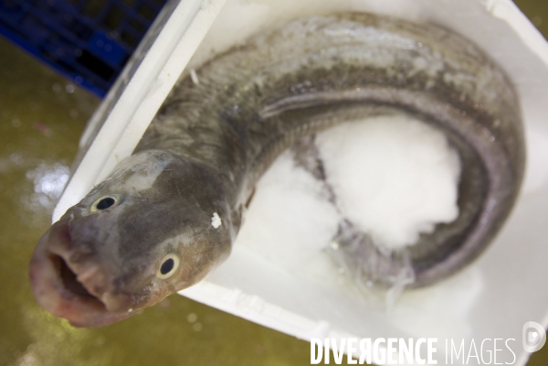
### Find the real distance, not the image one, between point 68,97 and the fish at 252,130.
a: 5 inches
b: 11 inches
b: 11 inches

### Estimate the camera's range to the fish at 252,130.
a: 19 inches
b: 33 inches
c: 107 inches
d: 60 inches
a: 19 inches

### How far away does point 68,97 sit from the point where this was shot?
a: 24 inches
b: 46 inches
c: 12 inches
a: 24 inches

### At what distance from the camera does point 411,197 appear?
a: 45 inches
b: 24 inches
b: 24 inches

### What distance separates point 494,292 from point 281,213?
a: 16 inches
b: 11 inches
b: 11 inches

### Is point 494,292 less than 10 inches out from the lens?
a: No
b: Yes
a: No

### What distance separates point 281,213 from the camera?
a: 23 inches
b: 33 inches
a: 23 inches

